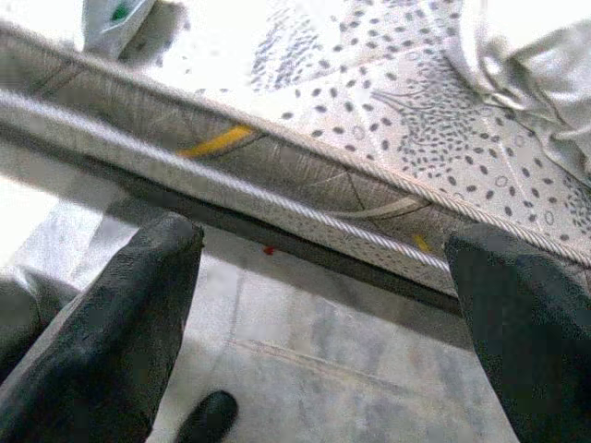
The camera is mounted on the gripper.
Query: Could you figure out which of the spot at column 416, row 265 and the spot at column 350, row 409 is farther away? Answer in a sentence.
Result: As for the spot at column 416, row 265 and the spot at column 350, row 409, the farther away is the spot at column 350, row 409.
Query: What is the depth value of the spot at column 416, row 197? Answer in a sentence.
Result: Measured from the camera, the spot at column 416, row 197 is 30.3 centimetres away.
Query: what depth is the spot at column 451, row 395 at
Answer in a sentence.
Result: Relative to the camera, the spot at column 451, row 395 sits at a depth of 70.2 centimetres.
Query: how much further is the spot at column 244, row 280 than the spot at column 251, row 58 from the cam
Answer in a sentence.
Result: Along the optical axis, the spot at column 244, row 280 lies beyond the spot at column 251, row 58 by 38.3 centimetres.
